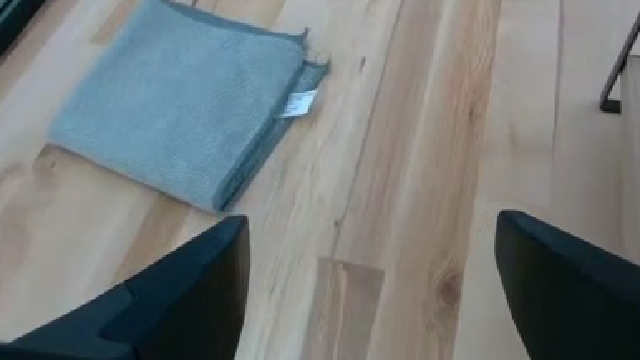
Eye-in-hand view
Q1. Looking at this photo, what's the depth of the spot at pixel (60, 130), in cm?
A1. Maybe 38.7 cm.

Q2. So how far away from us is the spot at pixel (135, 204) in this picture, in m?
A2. Estimated at 0.364 m.

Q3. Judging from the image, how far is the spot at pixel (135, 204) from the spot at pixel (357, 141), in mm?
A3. I get 157 mm.

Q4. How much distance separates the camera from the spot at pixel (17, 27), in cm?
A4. I'd estimate 47.4 cm.

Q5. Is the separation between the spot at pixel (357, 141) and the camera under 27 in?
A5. Yep

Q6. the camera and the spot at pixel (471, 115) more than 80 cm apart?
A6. Nope

